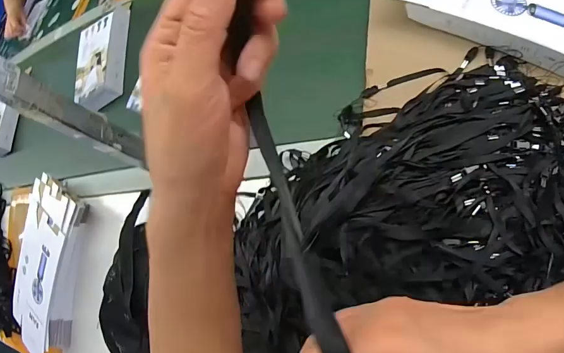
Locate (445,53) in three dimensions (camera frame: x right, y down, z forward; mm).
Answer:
(197, -153, 432)

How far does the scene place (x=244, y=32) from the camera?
173mm

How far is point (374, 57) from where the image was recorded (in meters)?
0.477

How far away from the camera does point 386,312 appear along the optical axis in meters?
0.167

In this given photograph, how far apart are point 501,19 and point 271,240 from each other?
0.364 meters

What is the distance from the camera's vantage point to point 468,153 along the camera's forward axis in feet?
1.191

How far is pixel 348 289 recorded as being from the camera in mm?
310

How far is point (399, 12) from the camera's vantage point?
471 millimetres

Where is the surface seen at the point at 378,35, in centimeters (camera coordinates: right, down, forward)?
(12.2, -18.8, 48.2)

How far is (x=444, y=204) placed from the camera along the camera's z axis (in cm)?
34.1

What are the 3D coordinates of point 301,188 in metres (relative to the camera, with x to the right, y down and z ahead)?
(0.022, 0.014, 0.438)

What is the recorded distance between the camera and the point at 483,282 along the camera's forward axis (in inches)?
11.84

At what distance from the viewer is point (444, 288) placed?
1.001ft
